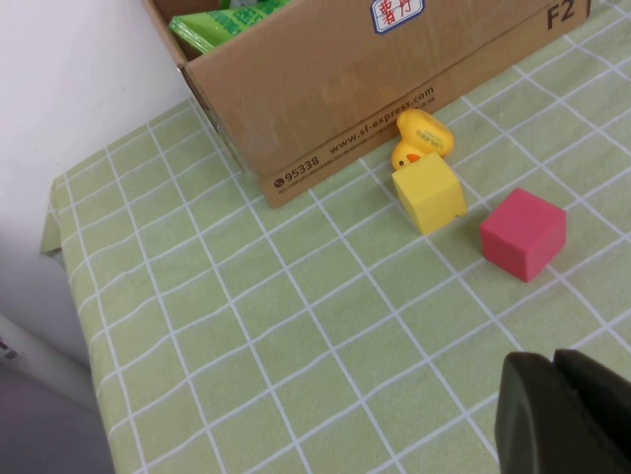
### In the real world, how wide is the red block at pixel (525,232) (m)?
0.052 m

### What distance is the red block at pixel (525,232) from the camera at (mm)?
374 mm

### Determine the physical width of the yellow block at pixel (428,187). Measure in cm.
4.2 cm

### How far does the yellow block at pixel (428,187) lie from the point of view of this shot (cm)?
41.7 cm

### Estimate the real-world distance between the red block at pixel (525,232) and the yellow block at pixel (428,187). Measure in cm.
7.5 cm

